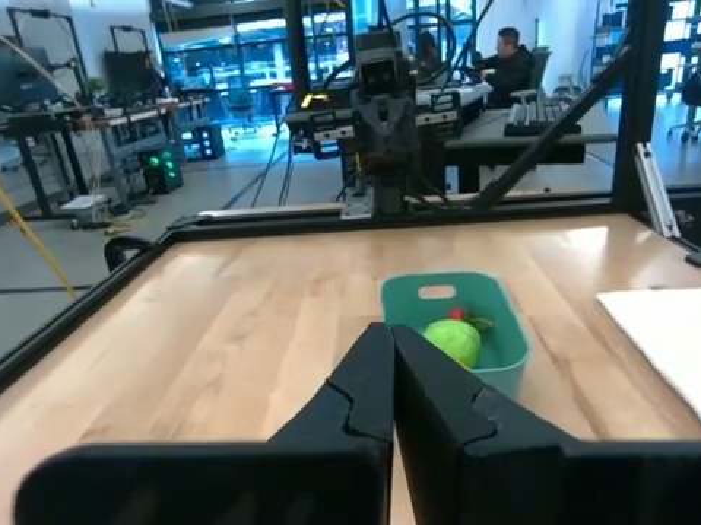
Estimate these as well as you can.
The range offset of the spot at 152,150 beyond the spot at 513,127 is 380 cm.
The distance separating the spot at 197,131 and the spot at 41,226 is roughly 184 cm.
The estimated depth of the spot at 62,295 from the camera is 282 cm.
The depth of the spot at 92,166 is 459 cm.
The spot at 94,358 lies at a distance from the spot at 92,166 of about 481 cm.
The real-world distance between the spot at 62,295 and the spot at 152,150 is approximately 247 cm.
